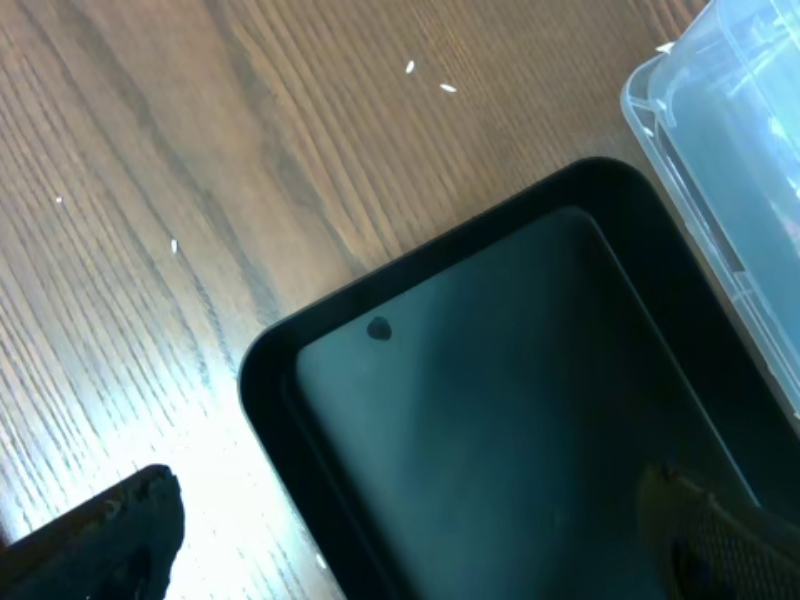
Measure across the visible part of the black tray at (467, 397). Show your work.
Real size ~ 19.7 cm
Opposite edges: (334, 570), (743, 350)
Apparent size = sqrt((743 - 334)**2 + (570 - 350)**2) = 464 px
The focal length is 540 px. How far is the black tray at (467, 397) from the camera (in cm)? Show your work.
Distance from the camera = focal length * real size / apparent size = 540 * 19.7 / 464 = 22.9 cm
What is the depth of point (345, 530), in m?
0.24
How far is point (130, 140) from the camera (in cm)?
25.7
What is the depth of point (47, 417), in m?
0.24
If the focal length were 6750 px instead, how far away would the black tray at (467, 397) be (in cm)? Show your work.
Distance from the camera = focal length * real size / apparent size = 6750 * 19.7 / 464 = 286.6 cm
